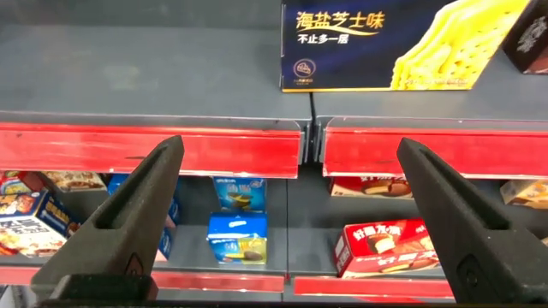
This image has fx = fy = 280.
Input: How far back from the lens is the surface at x=85, y=96?
Output: Approximately 234 mm
Input: Guess how far the dark cracker box @ x=402, y=43 is from the lens.
Output: Approximately 198 mm
Input: camera to the surface at x=508, y=157 distance pls
Output: Approximately 214 mm
Input: How much extra depth does the surface at x=175, y=70 have over the surface at x=459, y=115?
Output: Approximately 46 mm
Input: Is the surface at x=63, y=199 located more distant from the camera compared to the surface at x=22, y=125?
Output: Yes
Input: Is the surface at x=419, y=97 less than 100 mm from the camera?
Output: No
Input: How far are the surface at x=63, y=199 and the dark cracker box @ x=402, y=43 from each other?
Output: Approximately 730 mm
